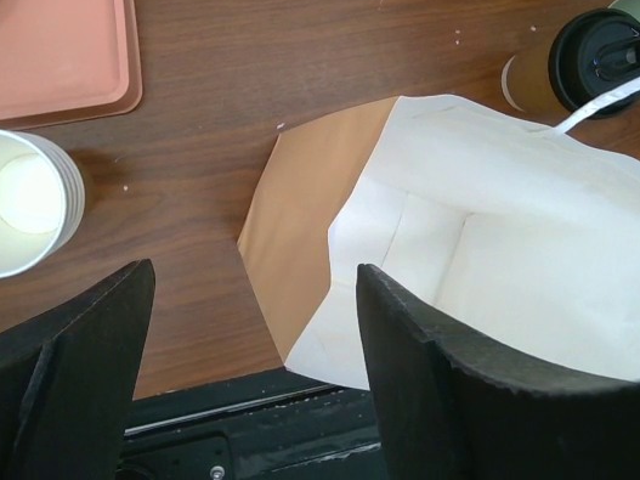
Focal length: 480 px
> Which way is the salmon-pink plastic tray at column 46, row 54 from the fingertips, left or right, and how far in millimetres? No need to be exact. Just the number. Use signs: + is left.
182
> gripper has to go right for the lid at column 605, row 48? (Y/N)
Y
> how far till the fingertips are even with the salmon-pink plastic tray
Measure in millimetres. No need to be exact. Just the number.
264
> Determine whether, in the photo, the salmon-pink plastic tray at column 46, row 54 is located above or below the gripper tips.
above
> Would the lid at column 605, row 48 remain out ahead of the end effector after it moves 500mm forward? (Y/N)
N
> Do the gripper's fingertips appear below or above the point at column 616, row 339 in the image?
above
